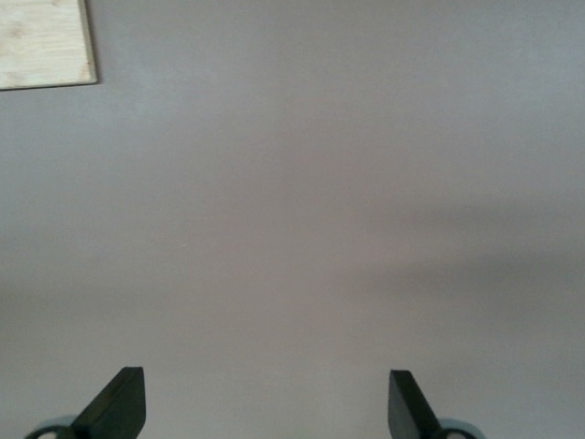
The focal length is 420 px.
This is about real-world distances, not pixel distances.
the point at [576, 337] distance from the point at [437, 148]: 0.352m
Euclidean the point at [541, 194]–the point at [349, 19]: 0.339m
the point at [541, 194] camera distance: 0.546m
